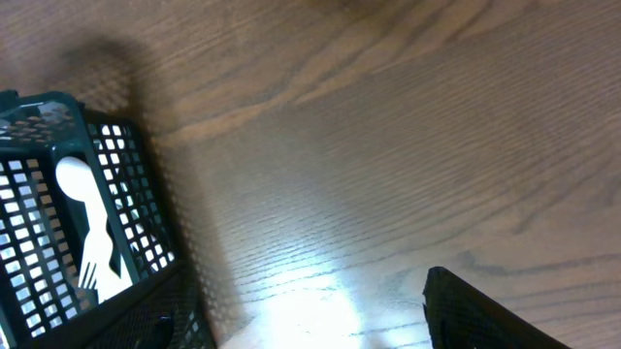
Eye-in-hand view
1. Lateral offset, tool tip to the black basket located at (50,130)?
Left by 23.0 cm
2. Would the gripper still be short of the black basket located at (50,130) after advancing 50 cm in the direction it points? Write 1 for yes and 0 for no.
0
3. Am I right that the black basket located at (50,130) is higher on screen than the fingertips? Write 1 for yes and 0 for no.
1
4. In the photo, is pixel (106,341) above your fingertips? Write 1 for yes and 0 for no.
0
